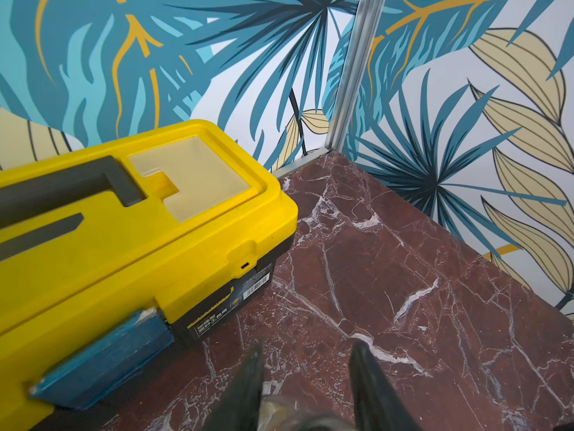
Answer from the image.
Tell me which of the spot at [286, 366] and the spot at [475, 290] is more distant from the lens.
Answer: the spot at [475, 290]
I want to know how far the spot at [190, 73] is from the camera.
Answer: 12.9 inches
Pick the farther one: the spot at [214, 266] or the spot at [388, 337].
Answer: the spot at [388, 337]
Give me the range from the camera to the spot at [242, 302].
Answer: 12.5 inches
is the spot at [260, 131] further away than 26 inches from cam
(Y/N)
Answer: N
